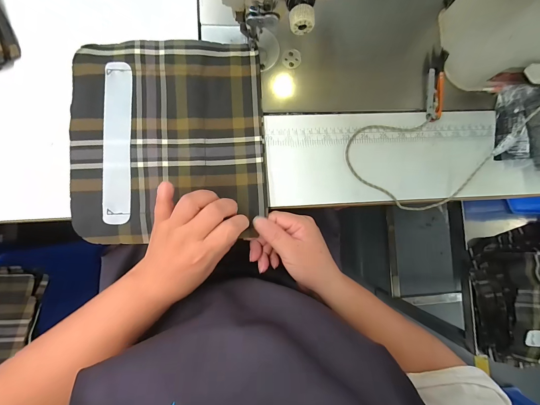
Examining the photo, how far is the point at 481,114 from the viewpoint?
1.139 feet

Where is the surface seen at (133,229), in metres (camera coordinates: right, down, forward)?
(-0.162, 0.032, 0.300)

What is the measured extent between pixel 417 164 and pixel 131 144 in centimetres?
36.8

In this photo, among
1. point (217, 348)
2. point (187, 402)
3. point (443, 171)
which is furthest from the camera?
point (443, 171)

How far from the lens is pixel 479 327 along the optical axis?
56.7 centimetres

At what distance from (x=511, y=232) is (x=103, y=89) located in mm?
838

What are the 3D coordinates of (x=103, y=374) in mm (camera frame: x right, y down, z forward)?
(-128, 132, 194)

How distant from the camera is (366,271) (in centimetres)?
102.0

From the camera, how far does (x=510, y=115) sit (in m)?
0.332

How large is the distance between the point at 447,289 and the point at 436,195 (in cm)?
80.0

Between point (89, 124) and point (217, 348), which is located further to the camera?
point (89, 124)

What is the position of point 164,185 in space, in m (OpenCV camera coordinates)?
(-0.107, -0.018, 0.257)

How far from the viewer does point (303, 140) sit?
32.7cm

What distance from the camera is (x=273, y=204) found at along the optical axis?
12.46 inches

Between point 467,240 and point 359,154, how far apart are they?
461 mm

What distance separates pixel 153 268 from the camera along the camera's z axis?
264 millimetres

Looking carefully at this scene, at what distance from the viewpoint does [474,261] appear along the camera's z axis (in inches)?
22.60

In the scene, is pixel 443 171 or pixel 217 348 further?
pixel 443 171

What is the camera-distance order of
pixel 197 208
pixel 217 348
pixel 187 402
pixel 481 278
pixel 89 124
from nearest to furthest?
pixel 187 402, pixel 217 348, pixel 197 208, pixel 89 124, pixel 481 278

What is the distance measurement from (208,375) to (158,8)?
1.760ft

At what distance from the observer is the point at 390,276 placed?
3.017ft

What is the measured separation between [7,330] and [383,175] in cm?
66.9

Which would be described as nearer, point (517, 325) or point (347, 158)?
point (347, 158)
